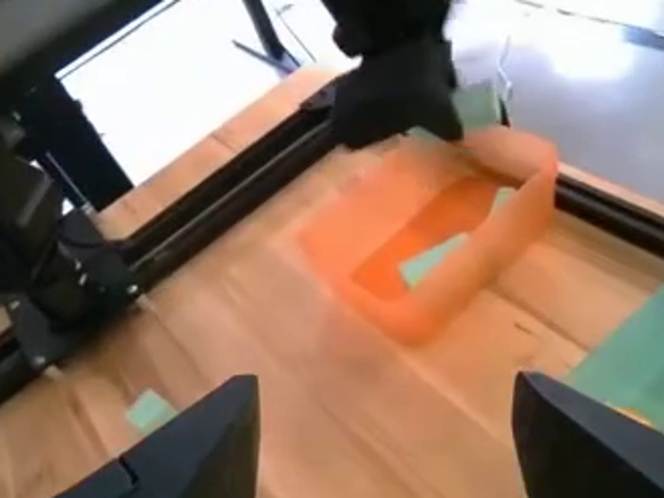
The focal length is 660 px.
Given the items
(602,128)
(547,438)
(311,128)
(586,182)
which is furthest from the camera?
(602,128)

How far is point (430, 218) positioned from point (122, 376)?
314 mm

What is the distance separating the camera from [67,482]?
0.524m

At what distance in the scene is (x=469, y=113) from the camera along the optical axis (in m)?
0.455

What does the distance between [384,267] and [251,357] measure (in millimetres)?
138

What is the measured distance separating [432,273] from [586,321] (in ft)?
0.378

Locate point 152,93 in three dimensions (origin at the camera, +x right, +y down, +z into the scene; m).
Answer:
(-0.821, -0.706, 3.037)

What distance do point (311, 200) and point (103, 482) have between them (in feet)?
1.995

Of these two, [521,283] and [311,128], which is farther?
[311,128]

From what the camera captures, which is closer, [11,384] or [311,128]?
[11,384]

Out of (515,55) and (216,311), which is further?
(515,55)

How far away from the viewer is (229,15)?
3244 millimetres

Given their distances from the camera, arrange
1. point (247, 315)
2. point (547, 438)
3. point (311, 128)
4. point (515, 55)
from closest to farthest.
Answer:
point (547, 438)
point (247, 315)
point (311, 128)
point (515, 55)

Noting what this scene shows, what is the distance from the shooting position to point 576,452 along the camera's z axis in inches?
3.19

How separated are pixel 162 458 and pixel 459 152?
560mm

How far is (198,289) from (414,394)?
259 millimetres

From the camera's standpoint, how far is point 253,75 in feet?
9.243

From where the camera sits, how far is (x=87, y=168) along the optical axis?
0.972 metres

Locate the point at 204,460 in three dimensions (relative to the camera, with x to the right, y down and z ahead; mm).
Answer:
(-15, 24, 74)

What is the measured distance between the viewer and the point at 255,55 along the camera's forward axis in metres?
2.928

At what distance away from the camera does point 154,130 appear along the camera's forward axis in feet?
9.133

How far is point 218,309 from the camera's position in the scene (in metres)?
0.605

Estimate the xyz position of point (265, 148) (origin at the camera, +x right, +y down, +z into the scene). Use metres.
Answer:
(-0.074, -0.110, 0.733)
